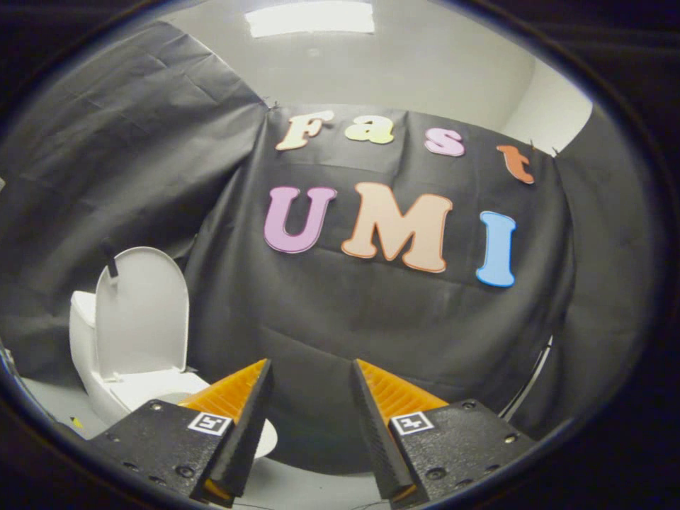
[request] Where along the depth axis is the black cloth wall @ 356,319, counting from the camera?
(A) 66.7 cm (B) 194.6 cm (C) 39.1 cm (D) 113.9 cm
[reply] A
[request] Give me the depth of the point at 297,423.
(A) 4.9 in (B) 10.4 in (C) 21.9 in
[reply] C
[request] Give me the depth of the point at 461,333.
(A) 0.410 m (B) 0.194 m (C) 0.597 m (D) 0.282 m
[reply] C
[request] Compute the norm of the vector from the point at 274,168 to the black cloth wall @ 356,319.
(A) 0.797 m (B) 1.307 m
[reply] A
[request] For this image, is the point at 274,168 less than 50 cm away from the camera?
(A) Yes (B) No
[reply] B
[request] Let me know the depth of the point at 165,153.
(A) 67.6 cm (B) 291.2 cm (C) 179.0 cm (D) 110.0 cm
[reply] A
